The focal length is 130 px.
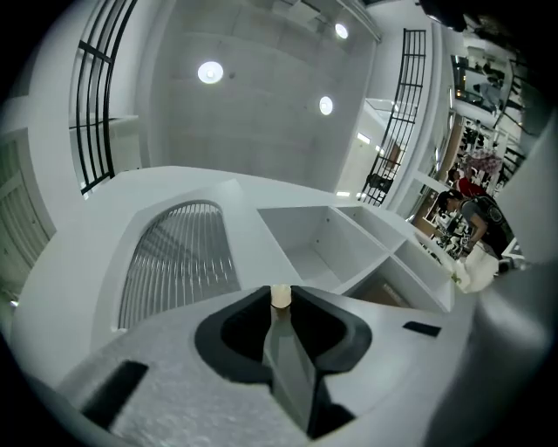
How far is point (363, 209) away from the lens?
683mm

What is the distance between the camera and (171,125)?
100.35 inches

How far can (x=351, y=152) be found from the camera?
4.473 metres

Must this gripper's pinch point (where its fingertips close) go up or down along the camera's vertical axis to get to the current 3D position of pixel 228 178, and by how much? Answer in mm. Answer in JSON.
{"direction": "up", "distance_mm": 542}

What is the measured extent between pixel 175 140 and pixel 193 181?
340.7 centimetres

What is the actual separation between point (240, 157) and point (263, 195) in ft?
11.959

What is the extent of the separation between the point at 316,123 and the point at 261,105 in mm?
1928

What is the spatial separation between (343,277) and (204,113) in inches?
184.20

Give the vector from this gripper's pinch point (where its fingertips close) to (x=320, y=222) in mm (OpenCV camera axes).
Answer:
(186, -56, 485)

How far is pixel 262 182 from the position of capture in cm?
143.9

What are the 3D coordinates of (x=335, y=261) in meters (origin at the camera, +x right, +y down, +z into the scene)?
(0.255, 0.175, 0.555)

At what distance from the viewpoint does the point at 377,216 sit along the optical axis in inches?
24.17

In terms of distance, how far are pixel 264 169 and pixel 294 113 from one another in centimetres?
220.1

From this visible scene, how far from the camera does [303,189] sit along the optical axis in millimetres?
1544

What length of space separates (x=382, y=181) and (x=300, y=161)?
118.42 inches

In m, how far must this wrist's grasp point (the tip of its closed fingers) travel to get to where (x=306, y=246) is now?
0.566

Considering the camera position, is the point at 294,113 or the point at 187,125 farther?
the point at 294,113

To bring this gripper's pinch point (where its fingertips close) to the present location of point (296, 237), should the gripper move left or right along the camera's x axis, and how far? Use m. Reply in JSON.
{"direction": "right", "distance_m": 0.073}

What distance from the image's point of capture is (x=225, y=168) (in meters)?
4.049

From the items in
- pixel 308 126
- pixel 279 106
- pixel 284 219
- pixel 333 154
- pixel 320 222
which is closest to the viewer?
pixel 284 219

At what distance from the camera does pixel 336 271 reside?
554 millimetres

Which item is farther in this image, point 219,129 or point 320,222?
point 219,129

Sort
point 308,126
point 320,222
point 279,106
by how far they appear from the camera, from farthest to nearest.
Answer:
point 308,126 → point 279,106 → point 320,222

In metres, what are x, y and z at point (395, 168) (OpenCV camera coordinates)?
(3.827, -1.768, 3.303)

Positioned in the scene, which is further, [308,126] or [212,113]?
[308,126]

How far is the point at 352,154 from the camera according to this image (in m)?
4.554

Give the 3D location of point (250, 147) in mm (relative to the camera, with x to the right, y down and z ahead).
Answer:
(-917, -2485, 3928)
